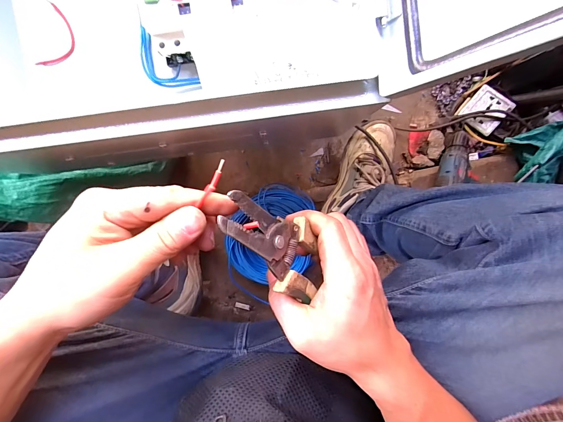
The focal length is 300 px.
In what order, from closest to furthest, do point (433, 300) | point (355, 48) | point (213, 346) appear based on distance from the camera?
point (433, 300) → point (355, 48) → point (213, 346)

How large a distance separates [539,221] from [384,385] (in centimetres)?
17.9

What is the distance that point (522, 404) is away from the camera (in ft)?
0.852

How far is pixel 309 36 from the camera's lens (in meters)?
0.308

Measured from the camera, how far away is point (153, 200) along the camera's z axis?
0.181 metres

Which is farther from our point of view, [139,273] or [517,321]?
[517,321]

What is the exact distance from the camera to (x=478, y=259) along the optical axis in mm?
275

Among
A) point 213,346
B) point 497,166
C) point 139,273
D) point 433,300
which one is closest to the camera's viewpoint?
point 139,273

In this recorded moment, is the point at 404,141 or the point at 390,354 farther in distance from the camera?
the point at 404,141

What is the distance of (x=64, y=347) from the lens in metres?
0.256

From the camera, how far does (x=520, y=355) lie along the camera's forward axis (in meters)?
0.237

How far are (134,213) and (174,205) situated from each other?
0.024 meters

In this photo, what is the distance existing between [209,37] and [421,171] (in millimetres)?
586

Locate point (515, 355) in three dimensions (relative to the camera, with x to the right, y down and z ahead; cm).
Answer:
(18.9, 11.7, 23.8)

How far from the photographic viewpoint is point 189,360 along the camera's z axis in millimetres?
317

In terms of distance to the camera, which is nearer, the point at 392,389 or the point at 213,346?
the point at 392,389

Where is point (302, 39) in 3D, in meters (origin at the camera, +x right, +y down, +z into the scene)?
(0.022, -0.181, 0.311)

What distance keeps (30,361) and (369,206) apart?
17.05 inches

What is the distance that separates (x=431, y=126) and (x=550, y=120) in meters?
0.240

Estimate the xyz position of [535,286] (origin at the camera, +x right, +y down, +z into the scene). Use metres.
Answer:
(0.194, 0.057, 0.225)

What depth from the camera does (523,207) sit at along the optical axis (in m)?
0.276

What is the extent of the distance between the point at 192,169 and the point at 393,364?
2.046 feet

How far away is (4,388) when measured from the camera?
0.586 feet
